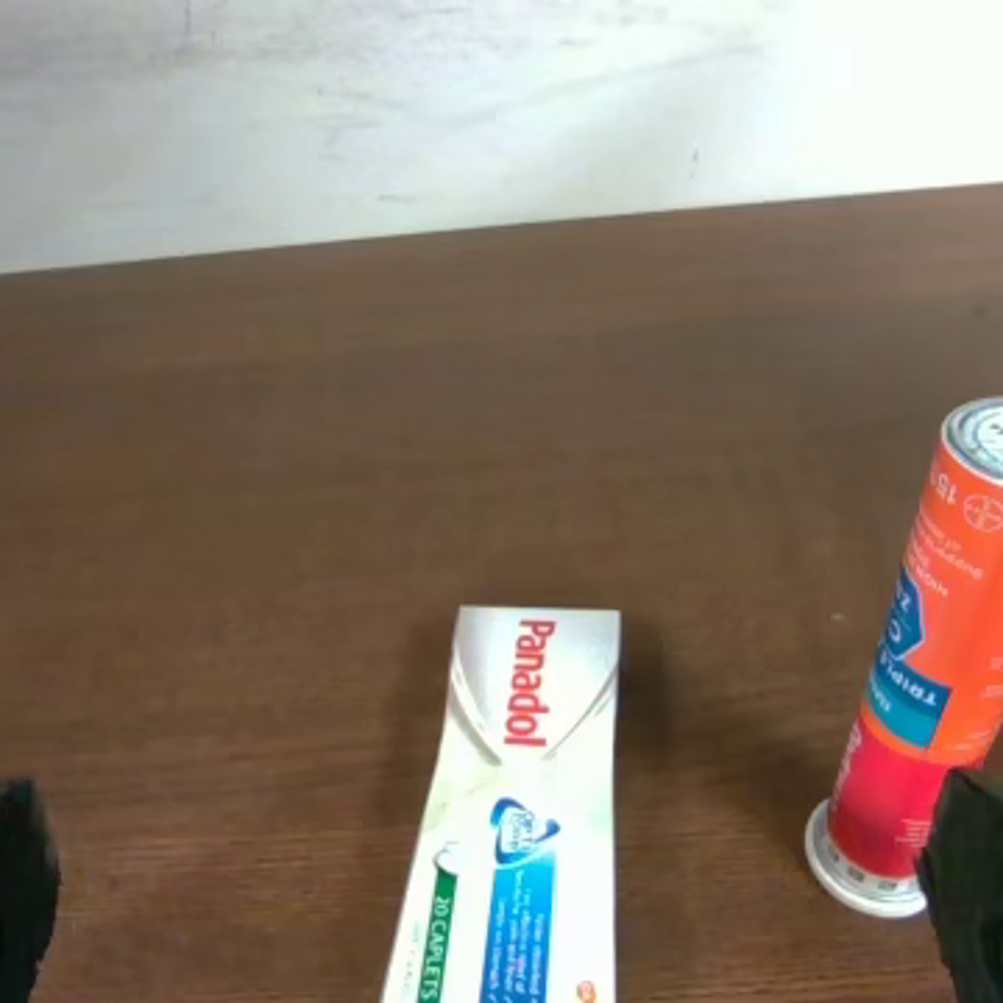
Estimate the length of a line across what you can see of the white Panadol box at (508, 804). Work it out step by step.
Real span ~ 4.6 cm
Opposite edges: (426, 804), (610, 806)
Apparent span = sqrt((610 - 426)**2 + (806 - 804)**2) = 184 px
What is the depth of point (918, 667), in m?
0.177
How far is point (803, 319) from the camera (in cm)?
46.3
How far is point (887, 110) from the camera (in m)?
0.550
